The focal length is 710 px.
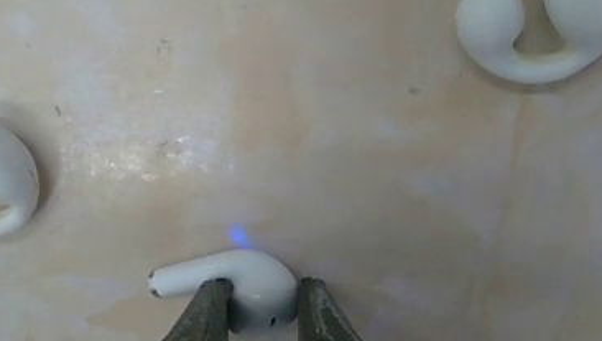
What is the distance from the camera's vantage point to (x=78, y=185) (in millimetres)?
147

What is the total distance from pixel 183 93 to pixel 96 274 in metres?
0.04

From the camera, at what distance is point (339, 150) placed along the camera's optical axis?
142 millimetres

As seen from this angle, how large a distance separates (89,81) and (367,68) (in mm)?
54

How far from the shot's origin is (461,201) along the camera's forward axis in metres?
0.14

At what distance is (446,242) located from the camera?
0.479ft

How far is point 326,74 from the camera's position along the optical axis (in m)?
0.14

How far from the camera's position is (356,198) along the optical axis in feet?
0.47

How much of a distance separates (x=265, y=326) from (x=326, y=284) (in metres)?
0.02

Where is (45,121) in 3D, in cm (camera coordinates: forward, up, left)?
(14.3, 1.0, 5.2)

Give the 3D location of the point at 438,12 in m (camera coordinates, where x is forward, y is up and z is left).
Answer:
(0.133, 0.029, -0.025)

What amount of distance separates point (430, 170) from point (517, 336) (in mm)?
42

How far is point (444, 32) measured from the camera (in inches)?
5.28

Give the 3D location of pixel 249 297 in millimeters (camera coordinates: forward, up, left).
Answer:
(145, -26, 11)

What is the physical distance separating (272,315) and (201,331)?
3.7 centimetres

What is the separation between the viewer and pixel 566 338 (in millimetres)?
151

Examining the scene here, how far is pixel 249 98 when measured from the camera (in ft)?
0.46

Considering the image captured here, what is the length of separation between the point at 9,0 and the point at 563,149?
0.364ft
